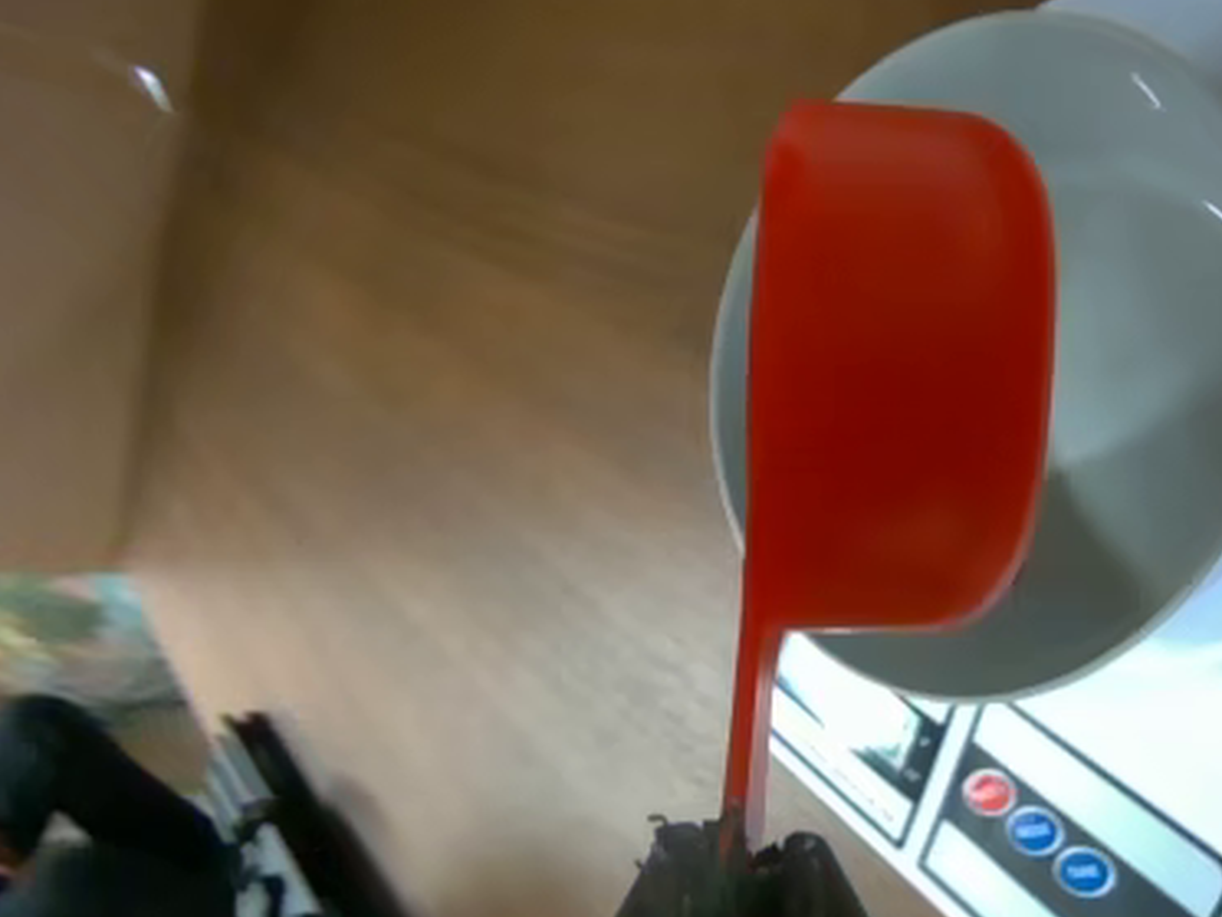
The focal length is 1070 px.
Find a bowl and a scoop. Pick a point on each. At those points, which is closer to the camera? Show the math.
Bowl: at (1171, 392), depth ≈ 20.3 cm
Scoop: at (908, 258), depth ≈ 9.3 cm
Comparison: 9.3 < 20.3
Closer: scoop
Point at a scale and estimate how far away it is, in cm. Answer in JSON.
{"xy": [1105, 810], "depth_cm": 23.1}
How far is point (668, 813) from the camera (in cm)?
36.7
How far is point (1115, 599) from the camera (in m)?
0.19
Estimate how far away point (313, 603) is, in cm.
59.7
